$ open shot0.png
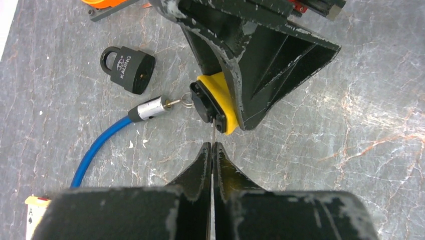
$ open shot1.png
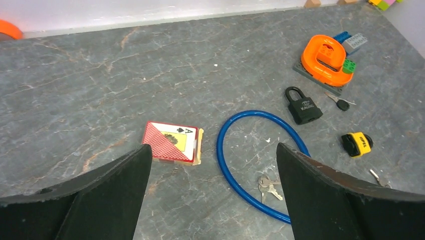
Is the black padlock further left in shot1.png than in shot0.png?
no
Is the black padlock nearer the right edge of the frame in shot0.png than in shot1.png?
no
